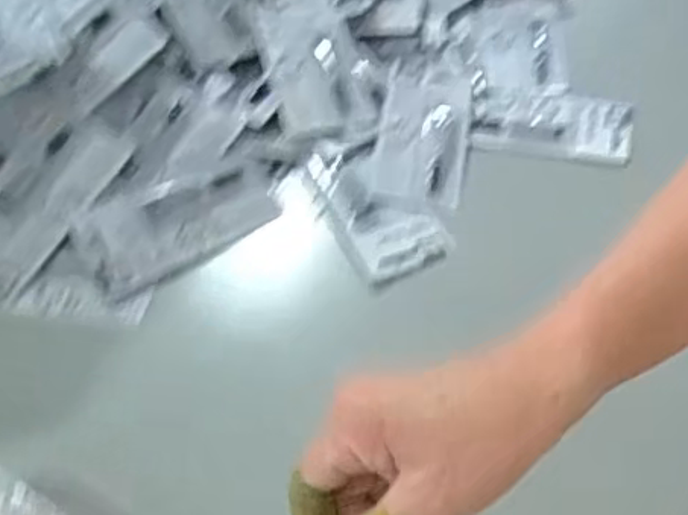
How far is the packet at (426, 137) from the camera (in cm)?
78.7
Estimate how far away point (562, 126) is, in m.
0.803
